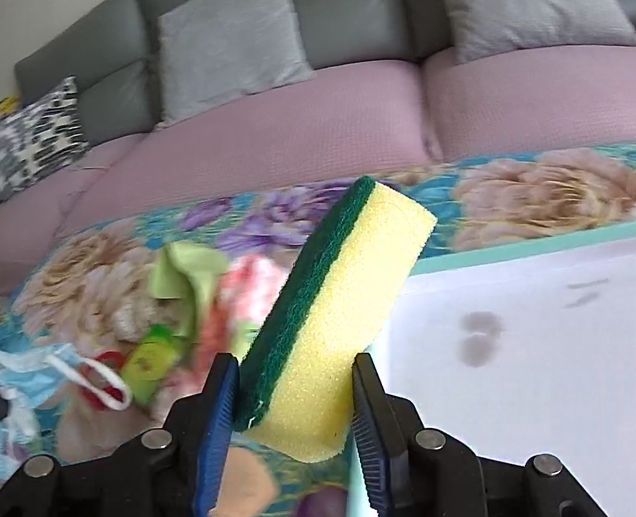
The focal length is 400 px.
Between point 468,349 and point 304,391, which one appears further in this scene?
point 468,349

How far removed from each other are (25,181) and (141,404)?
114.4cm

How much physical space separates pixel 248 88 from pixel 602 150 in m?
0.712

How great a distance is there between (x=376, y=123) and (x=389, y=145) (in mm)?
62

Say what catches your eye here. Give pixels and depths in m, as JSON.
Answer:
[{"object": "sponge", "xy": [336, 321], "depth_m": 0.112}, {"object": "white tray", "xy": [606, 386], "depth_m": 0.184}]

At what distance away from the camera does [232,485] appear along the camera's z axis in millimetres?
205

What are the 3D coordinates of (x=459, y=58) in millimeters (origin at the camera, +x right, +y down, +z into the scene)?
(282, -387, 675)

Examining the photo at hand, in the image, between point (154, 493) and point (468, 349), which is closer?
point (154, 493)

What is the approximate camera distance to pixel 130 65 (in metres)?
1.098

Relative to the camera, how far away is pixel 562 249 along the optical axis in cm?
24.7

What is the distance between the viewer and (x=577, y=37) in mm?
556

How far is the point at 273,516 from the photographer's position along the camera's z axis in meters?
0.199

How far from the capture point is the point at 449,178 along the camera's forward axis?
386 millimetres

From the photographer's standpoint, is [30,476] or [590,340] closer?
[30,476]

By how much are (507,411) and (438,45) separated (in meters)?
0.882

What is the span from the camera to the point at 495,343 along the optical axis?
0.236 m

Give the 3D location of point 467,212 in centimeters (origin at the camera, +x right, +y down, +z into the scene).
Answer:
(13.4, -4.1, 33.9)

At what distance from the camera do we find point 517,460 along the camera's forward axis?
0.581ft
